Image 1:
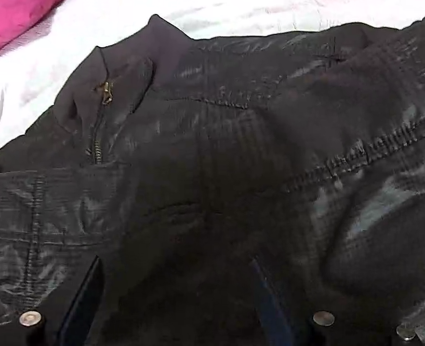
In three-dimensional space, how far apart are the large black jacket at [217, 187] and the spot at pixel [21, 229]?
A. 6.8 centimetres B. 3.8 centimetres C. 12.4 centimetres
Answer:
C
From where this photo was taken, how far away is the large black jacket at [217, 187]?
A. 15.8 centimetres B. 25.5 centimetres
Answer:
A
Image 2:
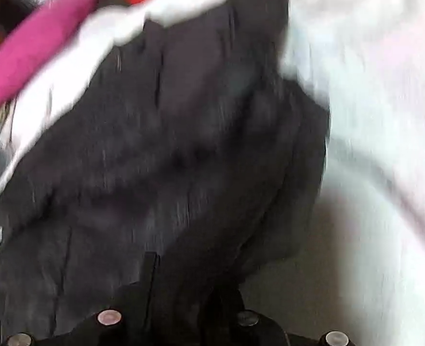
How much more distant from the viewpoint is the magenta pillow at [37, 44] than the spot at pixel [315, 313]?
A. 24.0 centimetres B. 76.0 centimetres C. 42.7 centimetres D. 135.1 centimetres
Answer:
C
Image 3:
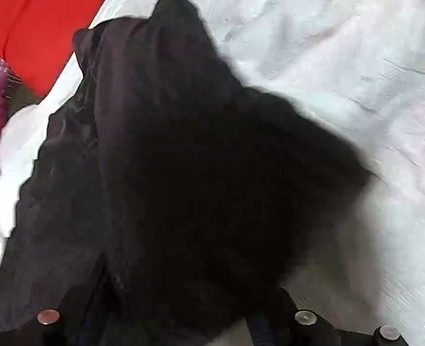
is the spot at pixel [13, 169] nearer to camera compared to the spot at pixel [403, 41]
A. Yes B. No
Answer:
B
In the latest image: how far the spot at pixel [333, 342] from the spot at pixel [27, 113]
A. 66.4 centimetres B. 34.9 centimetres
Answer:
A
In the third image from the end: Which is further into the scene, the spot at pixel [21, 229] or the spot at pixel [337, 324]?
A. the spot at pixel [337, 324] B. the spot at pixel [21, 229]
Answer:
B
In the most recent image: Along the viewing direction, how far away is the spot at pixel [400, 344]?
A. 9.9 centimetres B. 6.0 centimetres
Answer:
B
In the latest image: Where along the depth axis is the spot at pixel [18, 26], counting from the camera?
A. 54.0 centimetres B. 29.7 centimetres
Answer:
A
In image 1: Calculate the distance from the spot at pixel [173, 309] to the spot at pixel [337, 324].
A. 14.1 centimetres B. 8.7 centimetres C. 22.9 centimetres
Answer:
B
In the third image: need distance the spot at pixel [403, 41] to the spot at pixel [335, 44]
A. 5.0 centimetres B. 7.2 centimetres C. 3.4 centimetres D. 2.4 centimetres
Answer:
C
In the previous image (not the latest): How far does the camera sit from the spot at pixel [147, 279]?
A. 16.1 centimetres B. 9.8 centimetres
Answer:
B
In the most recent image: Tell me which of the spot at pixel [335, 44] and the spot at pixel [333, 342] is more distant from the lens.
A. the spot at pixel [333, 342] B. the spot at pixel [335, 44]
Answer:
B
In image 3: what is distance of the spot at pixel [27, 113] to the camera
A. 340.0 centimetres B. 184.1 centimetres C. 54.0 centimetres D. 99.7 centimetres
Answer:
C
